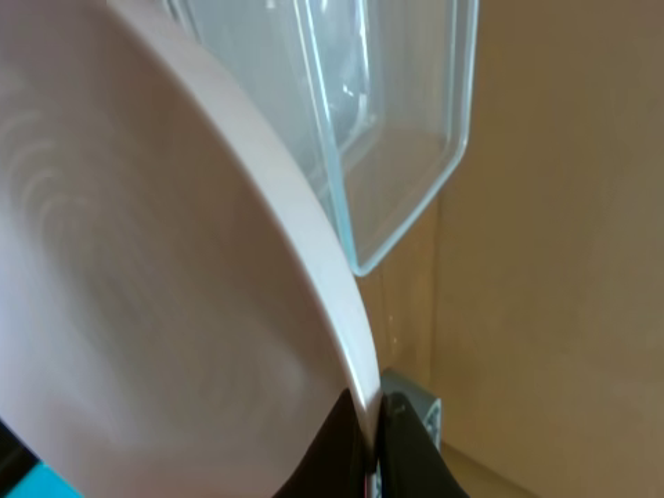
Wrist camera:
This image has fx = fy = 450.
<question>quick check: point column 554, row 240 or point column 533, row 121 closer to cam?
(a) point column 533, row 121 (b) point column 554, row 240</question>
<answer>a</answer>
<question>How far is point column 399, row 306 from me, looking through this camera?
(a) 71 centimetres (b) 298 centimetres (c) 609 centimetres (d) 146 centimetres</question>
<answer>a</answer>
<question>Point column 83, row 388 and point column 435, row 129: how much farther off is the second one?
(a) 23 centimetres (b) 11 centimetres</question>
<answer>a</answer>
<question>Looking at this photo, what's the depth of point column 331, row 32?
(a) 127 centimetres (b) 67 centimetres (c) 35 centimetres (d) 18 centimetres</question>
<answer>c</answer>
<question>In this image, is point column 663, row 165 over 20 centimetres away from the camera?
(a) Yes (b) No</question>
<answer>a</answer>
<question>need distance point column 554, row 240 to point column 83, row 388
(a) 60 centimetres (b) 118 centimetres</question>
<answer>a</answer>
